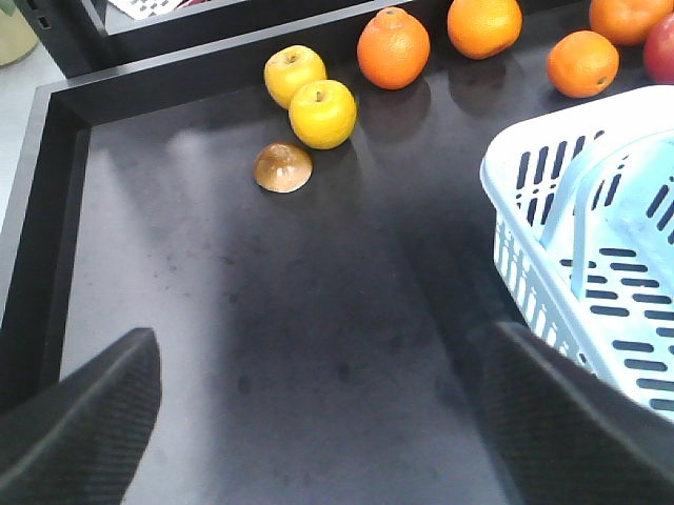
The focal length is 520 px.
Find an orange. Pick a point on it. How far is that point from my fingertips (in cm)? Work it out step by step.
Where the fingertips would meet: at (326, 361), depth ≈ 12.0 cm
Orange: at (394, 42), depth ≈ 63.9 cm
Forward = object depth - fingertip depth = 63.9 - 12.0 = 51.9 cm
Right of the fingertips ≈ 8.4 cm
Down from the fingertips ≈ -26.0 cm
Straight-line distance = sqrt(forward^2 + right^2 + down^2) = sqrt(51.9^2 + 8.4^2 + (-26.0)^2) = 58.7 cm
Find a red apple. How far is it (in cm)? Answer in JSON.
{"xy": [658, 49], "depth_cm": 57.8}
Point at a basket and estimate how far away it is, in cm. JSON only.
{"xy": [579, 178], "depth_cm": 29.7}
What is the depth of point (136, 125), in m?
0.73
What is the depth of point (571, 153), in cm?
44.6
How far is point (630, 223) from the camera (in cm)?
51.4
